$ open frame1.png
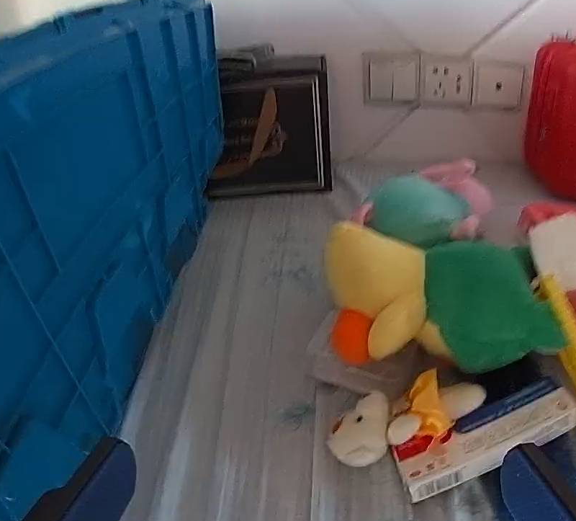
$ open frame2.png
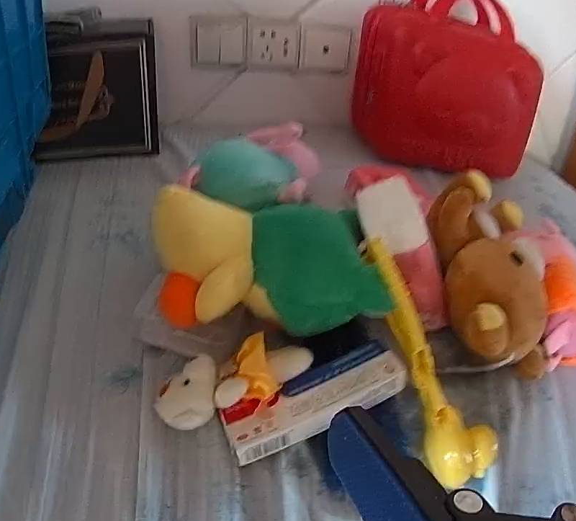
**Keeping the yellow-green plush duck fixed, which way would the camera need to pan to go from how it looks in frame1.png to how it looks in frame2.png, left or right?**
right

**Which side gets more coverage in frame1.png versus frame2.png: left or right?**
left

